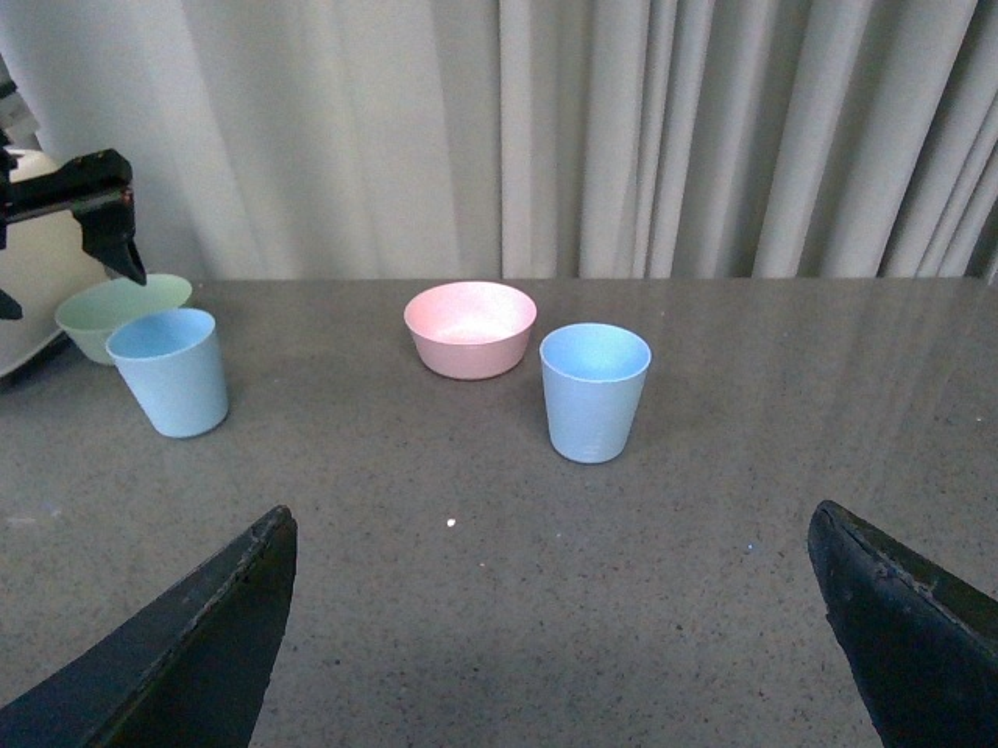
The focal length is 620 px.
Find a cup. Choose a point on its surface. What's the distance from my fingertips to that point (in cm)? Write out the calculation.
Where the fingertips would meet: pixel (548, 520), depth: about 10.0 cm
Cup: pixel (594, 362), depth: about 47.8 cm
Ahead = object depth - fingertip depth = 47.8 - 10.0 = 37.8 cm
Right of the fingertips: about 6.5 cm
Down from the fingertips: about -3.7 cm
Total distance = sqrt(ahead^2 + right^2 + down^2) = sqrt(37.8^2 + 6.5^2 + (-3.7)^2) = 38.5 cm
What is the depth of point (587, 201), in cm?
69.3
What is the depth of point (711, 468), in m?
0.46
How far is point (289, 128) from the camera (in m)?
0.67
